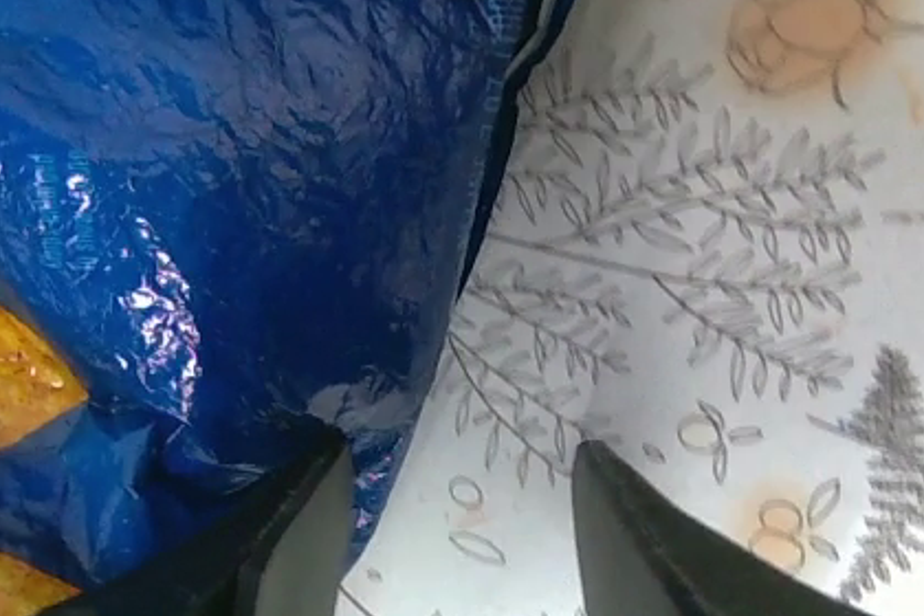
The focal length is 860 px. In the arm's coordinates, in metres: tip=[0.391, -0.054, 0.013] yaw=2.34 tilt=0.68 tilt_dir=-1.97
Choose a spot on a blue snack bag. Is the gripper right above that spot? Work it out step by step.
Blue snack bag: pixel (203, 133)
Spot straight below the gripper: (476, 441)
Offset right in the picture ≈ -0.024 m
Offset up in the picture ≈ 0.055 m
Picture right, in the arm's axes = (cos(yaw), sin(yaw)) = (cos(2.34), sin(2.34)) = (-0.696, 0.718)
Picture up, in the arm's axes = (-sin(yaw), cos(yaw)) = (-0.718, -0.696)
Move = offset right × picture right + offset up × picture up = -0.024 × (-0.696, 0.718) + 0.055 × (-0.718, -0.696) = (-0.023, -0.056) m
Goal = tip + move = (0.391, -0.054) + (-0.023, -0.056) = (0.368, -0.110) m
Length of the move = √((-0.023)² + (-0.056)²) = 0.061 m
Lined up (within 0.02 m)? 0.061 ≥ 0.02, so no
